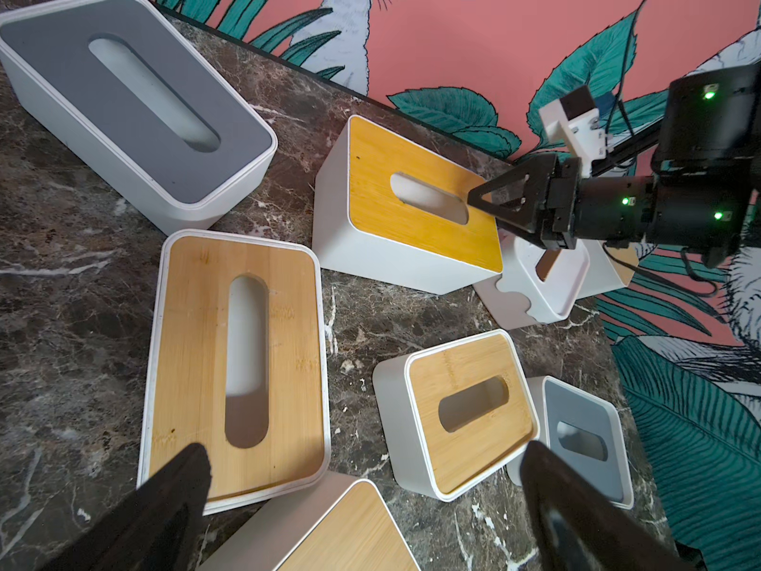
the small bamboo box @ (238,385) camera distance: 24cm
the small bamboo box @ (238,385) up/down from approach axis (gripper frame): 9cm down
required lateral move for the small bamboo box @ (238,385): left
